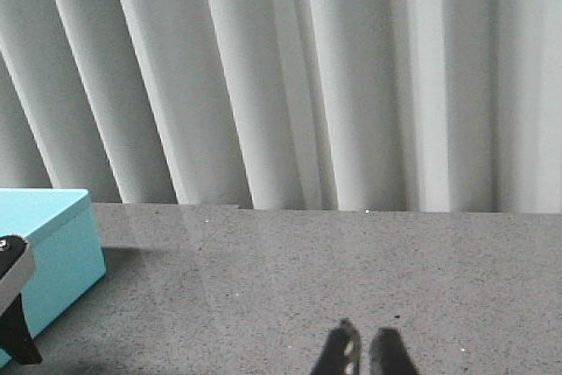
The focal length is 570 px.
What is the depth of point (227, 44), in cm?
68.8
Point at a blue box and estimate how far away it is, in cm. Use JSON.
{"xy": [55, 219], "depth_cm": 59.3}
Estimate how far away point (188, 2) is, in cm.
68.8
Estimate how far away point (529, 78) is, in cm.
63.1
